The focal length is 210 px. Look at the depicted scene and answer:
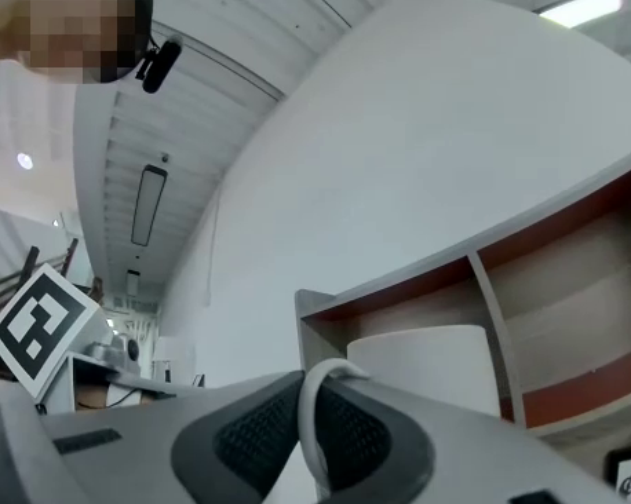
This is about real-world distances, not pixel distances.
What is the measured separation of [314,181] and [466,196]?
48.9 centimetres

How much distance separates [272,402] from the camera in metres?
0.074

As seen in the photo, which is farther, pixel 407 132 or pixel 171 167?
pixel 171 167

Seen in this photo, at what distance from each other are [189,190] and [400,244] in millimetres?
2315

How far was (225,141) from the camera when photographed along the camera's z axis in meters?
1.678

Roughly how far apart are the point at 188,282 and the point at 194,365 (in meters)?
0.937

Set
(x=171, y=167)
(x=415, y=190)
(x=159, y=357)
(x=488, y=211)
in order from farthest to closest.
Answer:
1. (x=171, y=167)
2. (x=159, y=357)
3. (x=415, y=190)
4. (x=488, y=211)

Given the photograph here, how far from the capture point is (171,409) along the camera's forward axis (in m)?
0.050

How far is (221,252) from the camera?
127.9 cm

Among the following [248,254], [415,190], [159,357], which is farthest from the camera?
[159,357]

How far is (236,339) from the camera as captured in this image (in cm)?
82.6

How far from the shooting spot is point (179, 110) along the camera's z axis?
134.6 cm

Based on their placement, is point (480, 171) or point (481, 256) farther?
point (480, 171)

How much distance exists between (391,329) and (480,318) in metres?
0.163

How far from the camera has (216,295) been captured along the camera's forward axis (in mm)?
1137

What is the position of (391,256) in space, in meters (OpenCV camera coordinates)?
(0.160, 0.008, 0.422)

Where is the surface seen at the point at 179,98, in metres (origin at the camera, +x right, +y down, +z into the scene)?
(-1.030, -1.208, 1.264)

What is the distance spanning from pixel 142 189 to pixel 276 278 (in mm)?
1626

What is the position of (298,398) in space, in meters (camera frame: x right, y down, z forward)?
(-0.009, 0.076, 0.093)

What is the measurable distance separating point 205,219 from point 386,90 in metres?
1.916

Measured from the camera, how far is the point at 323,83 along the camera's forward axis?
94.6 centimetres

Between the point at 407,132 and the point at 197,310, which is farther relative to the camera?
the point at 197,310

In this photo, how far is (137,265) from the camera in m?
2.936
